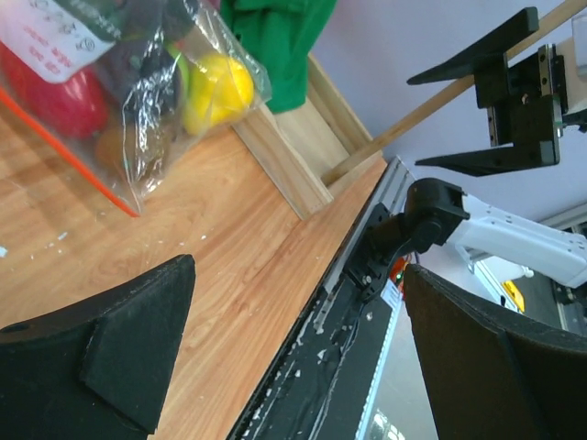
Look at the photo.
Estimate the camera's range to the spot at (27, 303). Around 25 cm
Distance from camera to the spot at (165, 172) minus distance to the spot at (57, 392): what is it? Around 24 cm
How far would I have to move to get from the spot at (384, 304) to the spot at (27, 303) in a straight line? Around 43 cm
